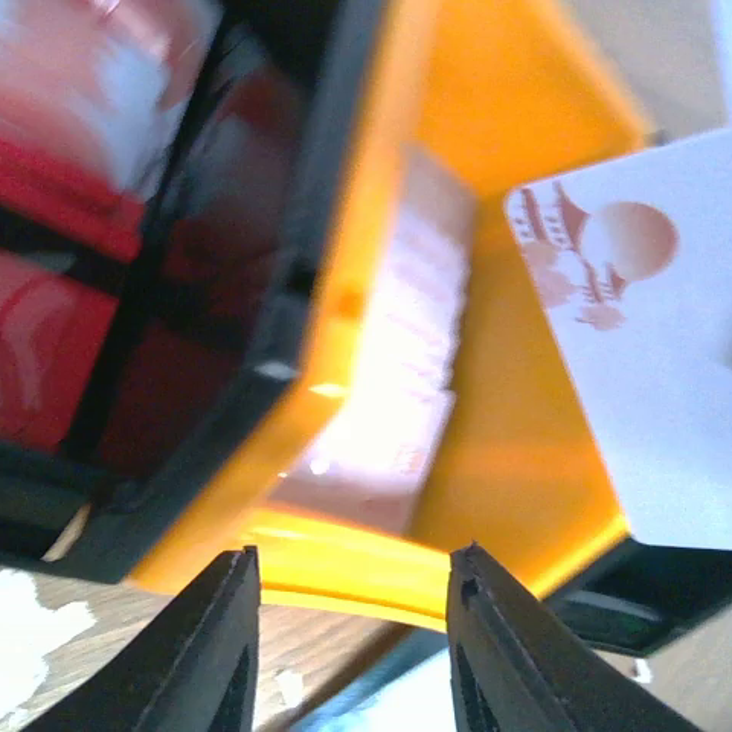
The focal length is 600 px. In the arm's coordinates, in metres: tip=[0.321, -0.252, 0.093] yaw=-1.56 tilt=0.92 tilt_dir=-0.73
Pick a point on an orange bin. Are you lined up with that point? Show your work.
Orange bin: at (488, 83)
Spot straight below the gripper: (168, 553)
Gap right in the image ≈ 0.087 m
Gap up in the image ≈ 0.146 m
Image right, in the arm's axes = (cos(yaw), sin(yaw)) = (cos(-1.56), sin(-1.56)) = (0.011, -1.000)
Image up, in the arm's axes = (-sin(yaw), cos(yaw)) = (1.000, 0.011)
Move = gap right · image right + gap up · image up = 0.087 · (0.011, -1.000) + 0.146 · (1.000, 0.011) = (0.147, -0.085) m
New position = tip + move = (0.321, -0.252) + (0.147, -0.085) = (0.468, -0.337) m
Length of the move = √(0.147² + (-0.085)²) = 0.170 m
Lined up (within 0.02 m)? 0.170 ≥ 0.02, so no
